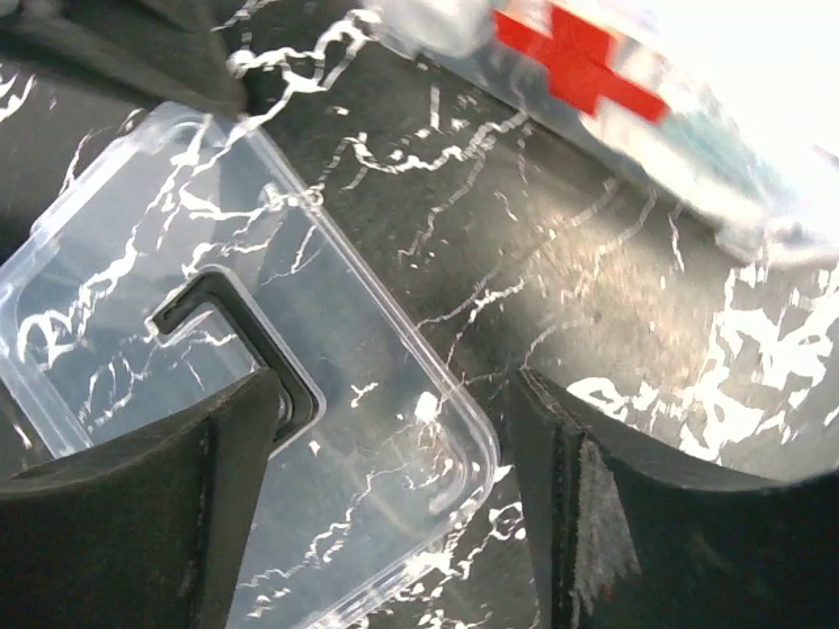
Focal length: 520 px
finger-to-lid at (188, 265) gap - 14.5 cm.
